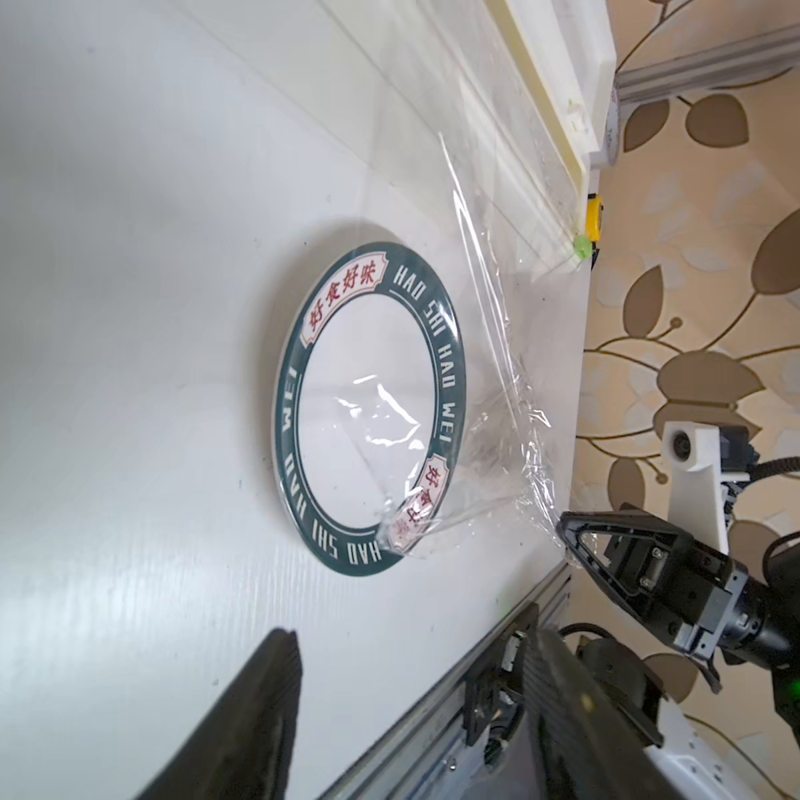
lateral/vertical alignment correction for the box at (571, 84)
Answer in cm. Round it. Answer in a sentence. Correction is 11 cm right and 13 cm up.
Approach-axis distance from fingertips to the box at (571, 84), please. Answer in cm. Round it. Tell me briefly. Approximately 30 cm.
